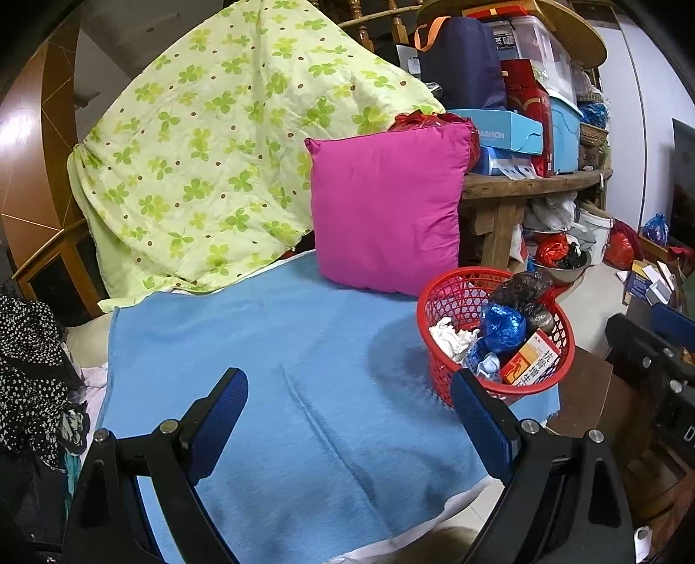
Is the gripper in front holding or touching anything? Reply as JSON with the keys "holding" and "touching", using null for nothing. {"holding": null, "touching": null}
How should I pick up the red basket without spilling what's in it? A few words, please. Grip the rim, keep it upright.
Need depth of the spot at column 472, row 218 from the camera. Use centimeters. Use a full sentence. The depth of the spot at column 472, row 218 is 57.5cm.
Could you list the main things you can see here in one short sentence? I can see a bright pink pillow, a blue blanket, a green-patterned cloth, a red basket of odds and ends, and a wooden table piled with boxes and bags.
Tell me the distance between the green clover quilt at pixel column 217, row 165 and the magenta cushion at pixel column 387, row 208. Use centimeters. Use a full sentence. The green clover quilt at pixel column 217, row 165 and the magenta cushion at pixel column 387, row 208 are 78.4cm apart.
